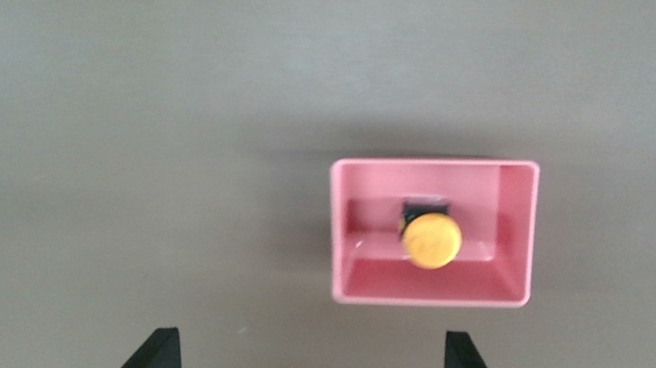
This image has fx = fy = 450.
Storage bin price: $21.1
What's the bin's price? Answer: The storage bin's price is $21.1.
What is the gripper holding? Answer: The gripper isn't holding anything.
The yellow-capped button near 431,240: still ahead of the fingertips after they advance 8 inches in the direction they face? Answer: No.
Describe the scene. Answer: A pink rectangular bin sits on a plain grey surface, seen from above. Inside it is an object with a round yellow top and a dark part behind it. Two dark gripper fingertips show at the bottom edge of the photo.
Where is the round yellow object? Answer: It is inside the pink bin.
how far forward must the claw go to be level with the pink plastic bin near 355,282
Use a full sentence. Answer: The remaining forward travel before the fingers are even with the pink plastic bin near 355,282 is 7.8 inches.
